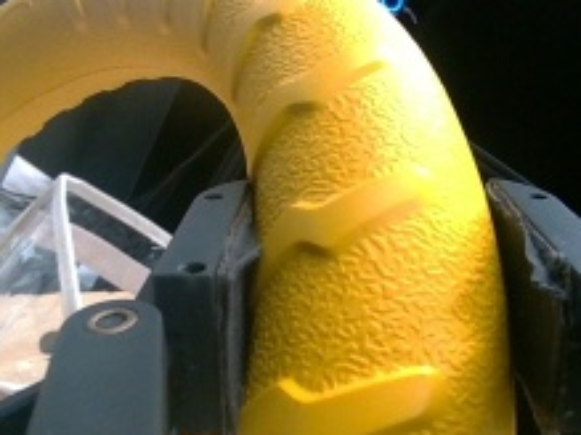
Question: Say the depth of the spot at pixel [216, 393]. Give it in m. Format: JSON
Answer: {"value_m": 0.08}

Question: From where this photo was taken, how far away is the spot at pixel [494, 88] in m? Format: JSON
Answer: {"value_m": 1.33}

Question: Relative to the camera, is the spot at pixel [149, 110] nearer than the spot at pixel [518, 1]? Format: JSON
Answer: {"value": false}

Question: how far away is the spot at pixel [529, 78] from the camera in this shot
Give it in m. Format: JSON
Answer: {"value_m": 1.28}

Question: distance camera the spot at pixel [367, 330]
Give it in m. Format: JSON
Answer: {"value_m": 0.08}

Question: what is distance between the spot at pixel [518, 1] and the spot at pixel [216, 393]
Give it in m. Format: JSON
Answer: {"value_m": 1.47}

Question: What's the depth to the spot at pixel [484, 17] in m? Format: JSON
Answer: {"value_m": 1.38}

